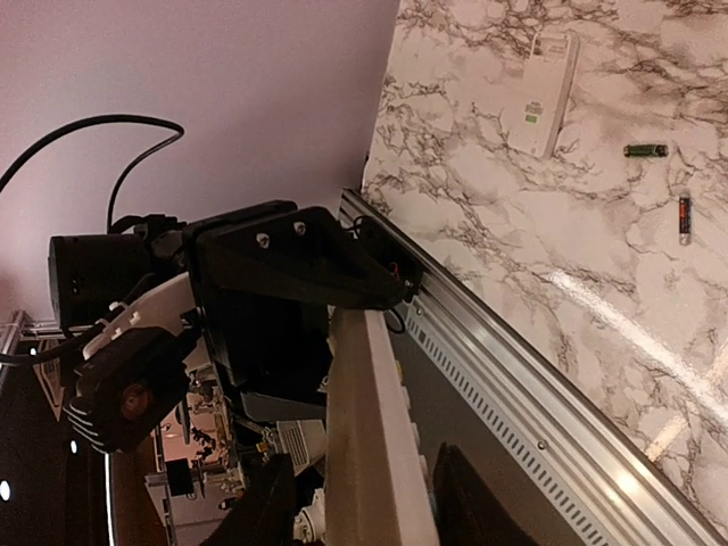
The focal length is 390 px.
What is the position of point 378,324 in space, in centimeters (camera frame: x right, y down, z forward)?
(0.8, 1.8, 13.0)

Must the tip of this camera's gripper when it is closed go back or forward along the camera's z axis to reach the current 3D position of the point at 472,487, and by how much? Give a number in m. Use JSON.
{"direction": "back", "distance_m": 0.021}

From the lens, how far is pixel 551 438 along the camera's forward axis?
1.219ft

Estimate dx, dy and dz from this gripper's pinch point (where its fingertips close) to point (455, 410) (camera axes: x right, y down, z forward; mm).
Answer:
(140, 146, 427)

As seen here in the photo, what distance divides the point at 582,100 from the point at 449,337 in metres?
0.349

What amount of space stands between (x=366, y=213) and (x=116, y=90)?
51.0cm

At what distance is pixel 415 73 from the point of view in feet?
1.852

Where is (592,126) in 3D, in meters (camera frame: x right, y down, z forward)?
(0.228, -0.138, 0.314)

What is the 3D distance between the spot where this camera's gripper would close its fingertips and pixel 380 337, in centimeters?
4.2

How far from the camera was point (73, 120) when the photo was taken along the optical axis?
51.9 centimetres

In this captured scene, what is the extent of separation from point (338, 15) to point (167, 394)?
702mm

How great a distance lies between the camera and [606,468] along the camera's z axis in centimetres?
30.3

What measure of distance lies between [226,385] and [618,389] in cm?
33.7

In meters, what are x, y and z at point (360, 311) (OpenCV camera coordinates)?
(0.002, 0.015, 0.141)

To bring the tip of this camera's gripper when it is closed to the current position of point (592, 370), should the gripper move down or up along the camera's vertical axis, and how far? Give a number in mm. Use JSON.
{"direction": "down", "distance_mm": 47}

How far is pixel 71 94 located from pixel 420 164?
59.8 cm

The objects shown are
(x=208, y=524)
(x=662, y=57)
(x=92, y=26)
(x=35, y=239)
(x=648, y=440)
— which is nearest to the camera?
(x=662, y=57)

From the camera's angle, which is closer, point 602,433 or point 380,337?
point 380,337

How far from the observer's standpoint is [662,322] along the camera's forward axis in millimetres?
263

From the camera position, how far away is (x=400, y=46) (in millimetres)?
592

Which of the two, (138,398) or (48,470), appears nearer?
(138,398)

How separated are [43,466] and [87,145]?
436.5 cm

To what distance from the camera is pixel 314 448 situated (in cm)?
121.0

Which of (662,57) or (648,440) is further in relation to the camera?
(648,440)

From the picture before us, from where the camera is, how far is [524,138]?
0.375 metres

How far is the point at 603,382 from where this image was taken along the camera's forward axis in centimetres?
31.7

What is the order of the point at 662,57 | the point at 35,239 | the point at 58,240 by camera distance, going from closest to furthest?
the point at 58,240
the point at 662,57
the point at 35,239
